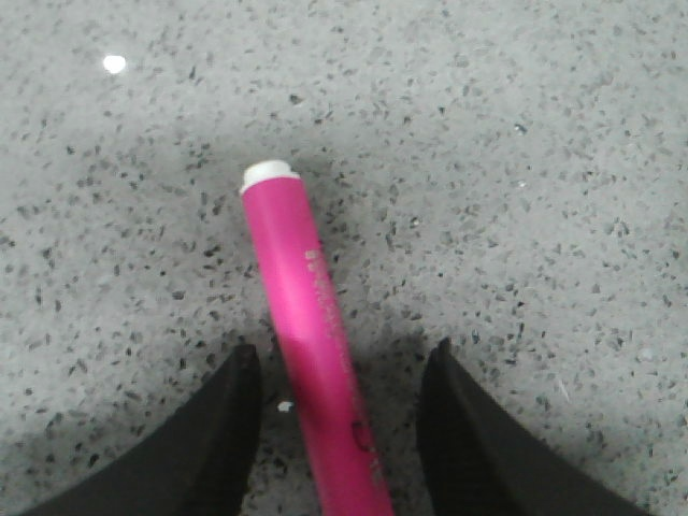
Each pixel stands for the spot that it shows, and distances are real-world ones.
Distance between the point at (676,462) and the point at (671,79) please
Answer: My estimate is 106 mm.
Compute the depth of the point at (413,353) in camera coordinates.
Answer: About 132 mm from the camera.
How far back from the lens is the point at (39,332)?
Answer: Approximately 123 mm.
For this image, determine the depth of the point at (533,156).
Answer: I'd estimate 146 mm.
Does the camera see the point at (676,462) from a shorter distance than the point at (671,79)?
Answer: yes
